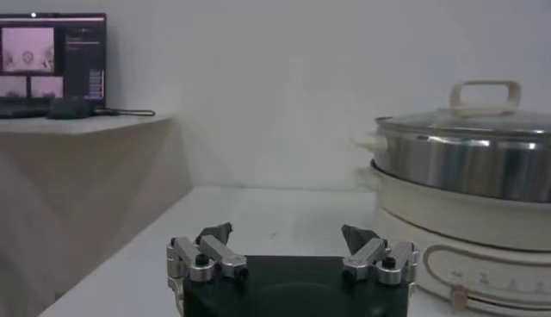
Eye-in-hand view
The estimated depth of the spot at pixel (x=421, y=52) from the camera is 699 mm.
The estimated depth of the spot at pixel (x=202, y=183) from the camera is 832 mm.
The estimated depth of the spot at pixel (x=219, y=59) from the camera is 763 mm.
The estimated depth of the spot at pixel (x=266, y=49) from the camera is 744 mm.
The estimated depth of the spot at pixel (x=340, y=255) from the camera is 477 mm.
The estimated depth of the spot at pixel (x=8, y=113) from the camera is 541 mm.
